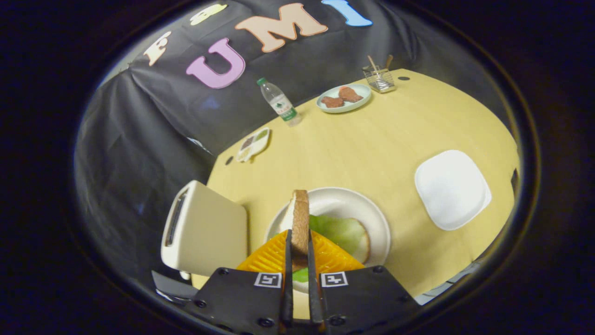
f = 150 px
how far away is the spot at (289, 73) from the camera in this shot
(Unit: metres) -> 0.617
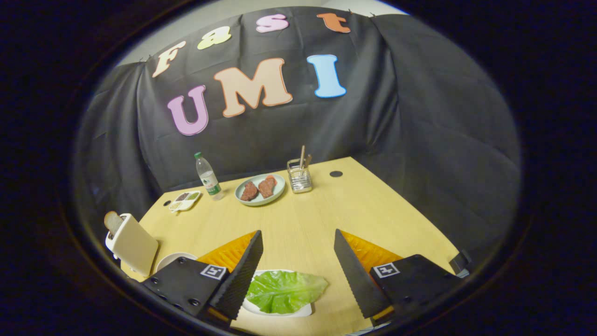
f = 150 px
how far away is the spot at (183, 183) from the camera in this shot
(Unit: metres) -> 0.824
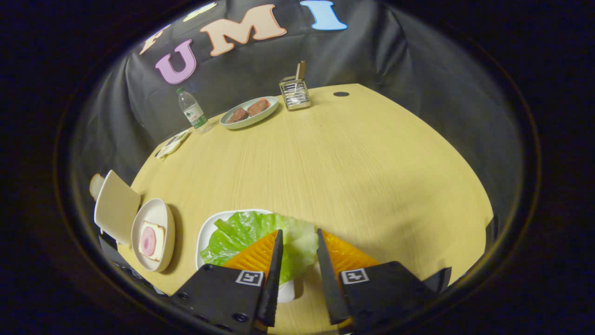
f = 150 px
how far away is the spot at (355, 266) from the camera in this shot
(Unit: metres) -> 0.078
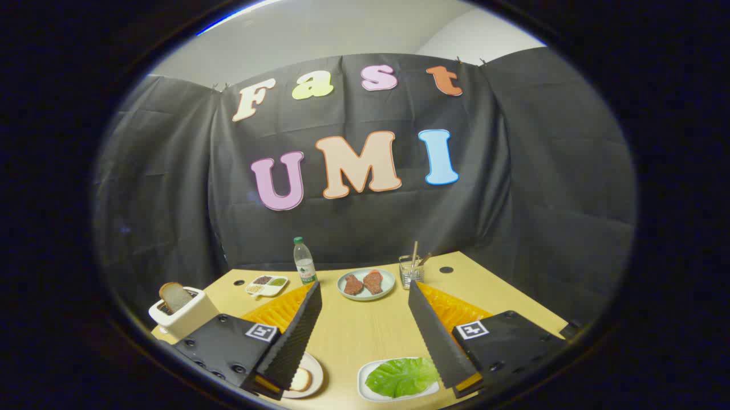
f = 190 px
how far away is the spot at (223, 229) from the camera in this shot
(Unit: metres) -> 0.842
